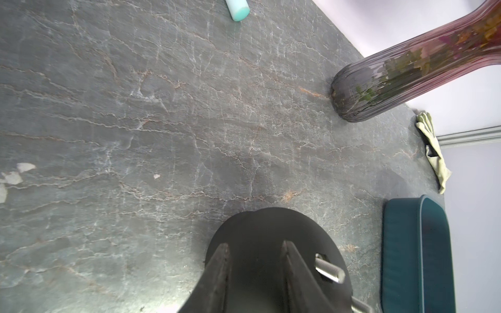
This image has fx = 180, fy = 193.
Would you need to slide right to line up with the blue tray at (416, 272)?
Yes
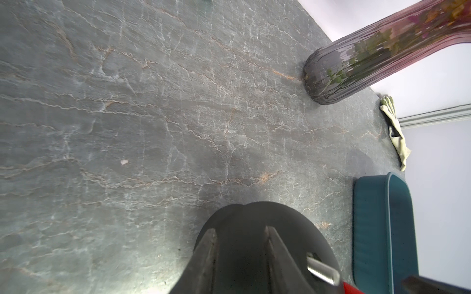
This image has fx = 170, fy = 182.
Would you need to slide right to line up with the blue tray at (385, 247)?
Yes
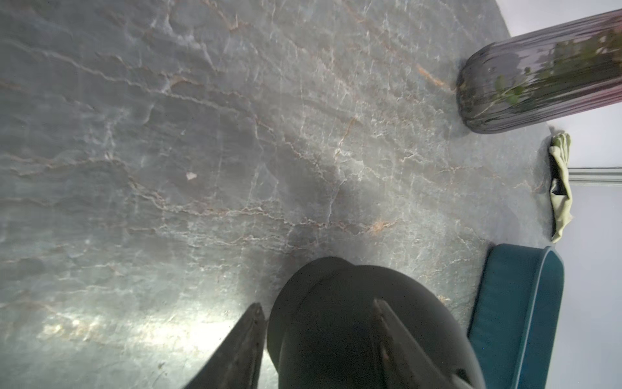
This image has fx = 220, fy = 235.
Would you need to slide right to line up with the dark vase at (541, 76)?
Yes
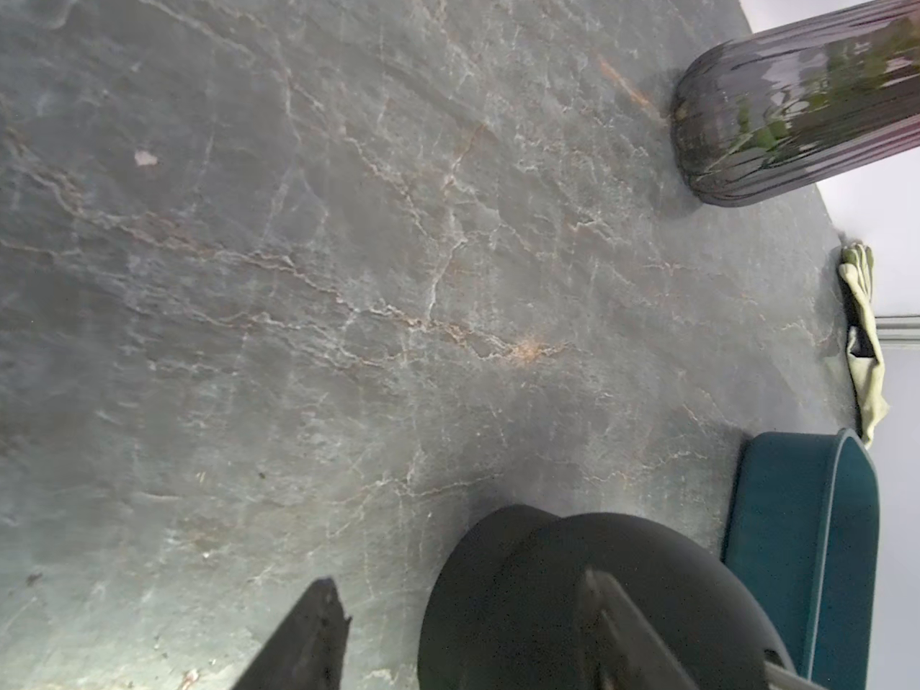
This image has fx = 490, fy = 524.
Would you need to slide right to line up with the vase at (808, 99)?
Yes
